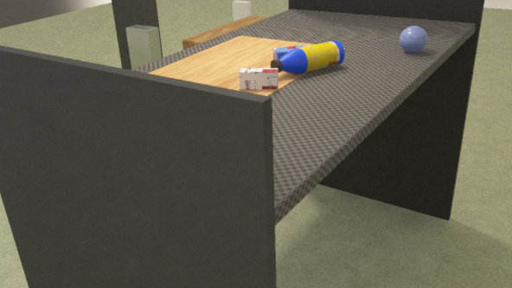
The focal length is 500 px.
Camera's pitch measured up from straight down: 64 degrees
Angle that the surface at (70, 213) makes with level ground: 90 degrees
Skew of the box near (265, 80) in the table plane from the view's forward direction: 81 degrees
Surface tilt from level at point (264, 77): 89 degrees
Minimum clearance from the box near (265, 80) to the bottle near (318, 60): 30 millimeters
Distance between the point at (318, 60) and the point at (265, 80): 156 millimeters
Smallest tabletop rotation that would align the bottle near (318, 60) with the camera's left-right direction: 31 degrees
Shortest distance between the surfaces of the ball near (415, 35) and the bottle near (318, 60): 180 millimeters
